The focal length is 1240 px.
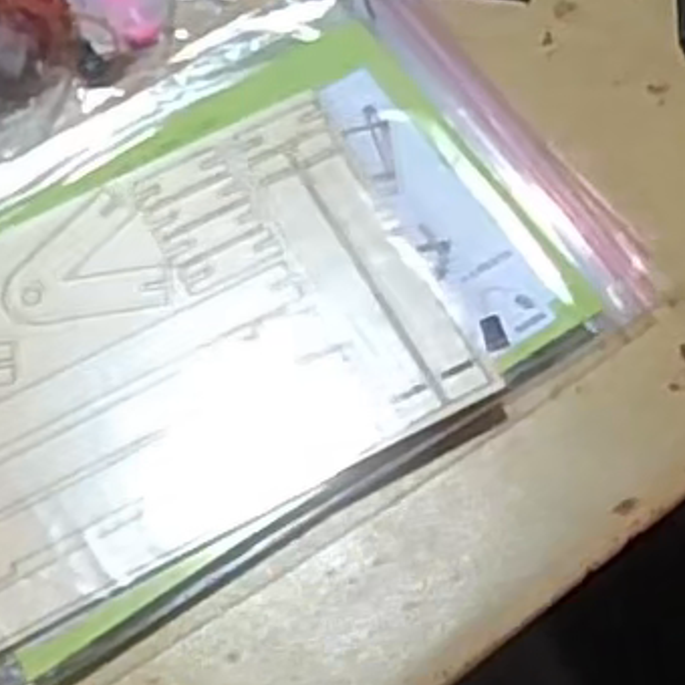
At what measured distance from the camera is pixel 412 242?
40.8 cm

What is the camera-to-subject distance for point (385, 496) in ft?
1.237

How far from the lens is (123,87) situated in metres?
0.452

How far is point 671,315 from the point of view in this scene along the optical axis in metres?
0.409

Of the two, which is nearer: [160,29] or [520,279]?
[520,279]

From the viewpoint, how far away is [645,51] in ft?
1.489

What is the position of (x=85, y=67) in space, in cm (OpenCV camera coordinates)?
(-9.1, -9.7, 45.2)

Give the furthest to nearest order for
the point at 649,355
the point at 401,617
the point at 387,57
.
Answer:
the point at 387,57 → the point at 649,355 → the point at 401,617

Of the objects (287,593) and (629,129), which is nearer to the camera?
(287,593)

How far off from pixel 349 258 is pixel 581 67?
120 millimetres

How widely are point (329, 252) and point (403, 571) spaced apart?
0.348 feet

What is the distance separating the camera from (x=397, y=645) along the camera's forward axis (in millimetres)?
359

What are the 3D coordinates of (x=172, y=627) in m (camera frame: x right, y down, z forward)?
(-0.051, 0.085, 0.366)

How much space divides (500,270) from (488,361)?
0.111 feet

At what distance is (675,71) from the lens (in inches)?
17.68

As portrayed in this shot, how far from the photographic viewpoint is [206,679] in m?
0.359

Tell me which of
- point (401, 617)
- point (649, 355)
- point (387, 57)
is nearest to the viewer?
point (401, 617)

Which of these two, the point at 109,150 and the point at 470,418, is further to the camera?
the point at 109,150

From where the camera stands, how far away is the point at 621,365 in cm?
39.8

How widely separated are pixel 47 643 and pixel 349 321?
5.30 inches

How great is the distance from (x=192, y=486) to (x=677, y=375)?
159mm

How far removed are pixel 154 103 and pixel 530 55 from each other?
0.135m

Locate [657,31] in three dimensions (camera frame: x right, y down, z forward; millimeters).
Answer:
(113, -111, 456)
